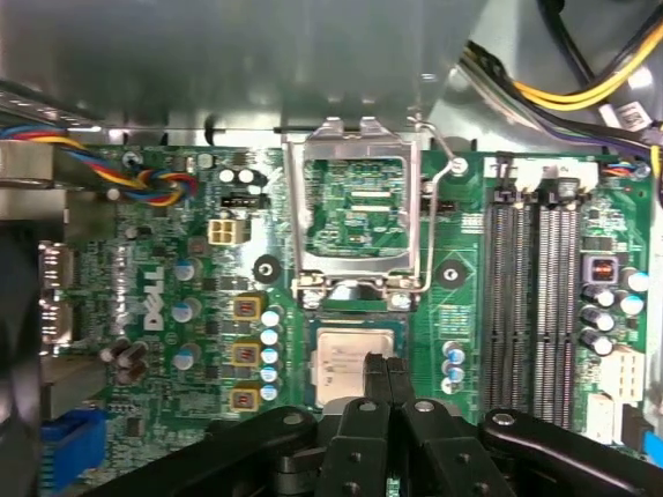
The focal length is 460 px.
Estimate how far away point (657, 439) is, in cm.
15.9
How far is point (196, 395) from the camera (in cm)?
18.8
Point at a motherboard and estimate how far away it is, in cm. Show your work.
Pixel: (239, 301)
Edges: (70, 316), (644, 304)
Span in the image = √((644 − 70)² + (316 − 304)²) = 574 px
True span ≈ 22.9 cm
Distance from the camera = focal length × true span ÷ span in the image = 460 × 22.9 ÷ 574 = 18.4 cm
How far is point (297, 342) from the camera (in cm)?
18.6
